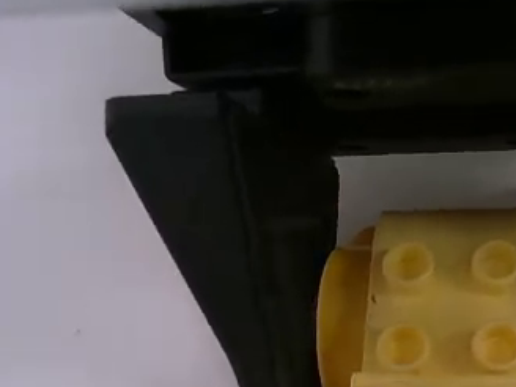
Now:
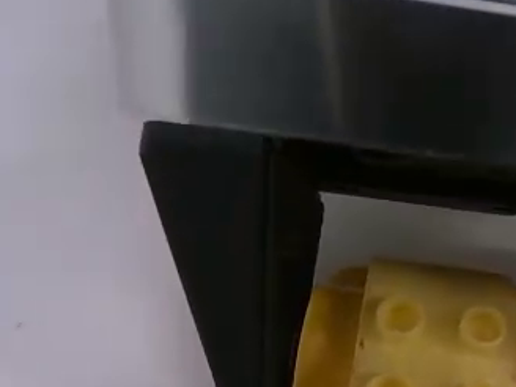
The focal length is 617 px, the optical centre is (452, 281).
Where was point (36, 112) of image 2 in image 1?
[73, 132]
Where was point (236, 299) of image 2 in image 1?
[235, 269]
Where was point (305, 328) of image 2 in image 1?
[326, 294]
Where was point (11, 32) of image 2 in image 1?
[44, 62]
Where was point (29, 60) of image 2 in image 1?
[61, 85]
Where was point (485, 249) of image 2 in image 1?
out of view
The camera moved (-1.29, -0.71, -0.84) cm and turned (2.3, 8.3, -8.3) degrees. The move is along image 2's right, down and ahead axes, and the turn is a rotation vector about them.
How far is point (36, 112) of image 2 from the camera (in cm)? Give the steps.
In image 1: (73, 132)
Lens distortion: too large to triangulate
Depth by eye: about 18.1 cm
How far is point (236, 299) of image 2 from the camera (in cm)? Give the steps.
In image 1: (235, 269)
Lens distortion: small
Corrected for the turn = (235, 269) rotated by (-2.3, -8.3, 8.3) degrees = (132, 254)
Shift in x = 132 - 236 = -104 px
Pixels from centre = 132 - 452 = -320 px
Depth = (focal length * move right - pixels from centre * move ahead) / shift = (617 * (-1.29) - (-320) * (-0.84)) / (-104) = (-795.93 - 268.8) / (-104) = -1064.73 / (-104) = 10.2 cm
